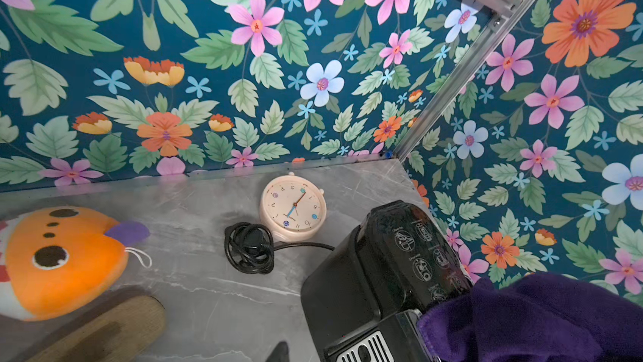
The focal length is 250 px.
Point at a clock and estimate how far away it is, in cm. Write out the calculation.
Pixel: (291, 202)
Edges: (262, 194), (321, 225)
Size in the image = sqrt((321 - 262)**2 + (225 - 194)**2) = 67 px
Physical size ~ 12.2 cm
Distance from the camera = focal length * physical size / size in the image = 250 * 12.2 / 67 = 45.5 cm
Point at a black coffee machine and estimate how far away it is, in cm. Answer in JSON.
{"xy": [392, 270], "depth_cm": 26.4}
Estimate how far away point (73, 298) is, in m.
0.264
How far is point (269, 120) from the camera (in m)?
0.476
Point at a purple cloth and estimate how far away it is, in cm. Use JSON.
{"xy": [518, 342], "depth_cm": 17.5}
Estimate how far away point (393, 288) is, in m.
0.263
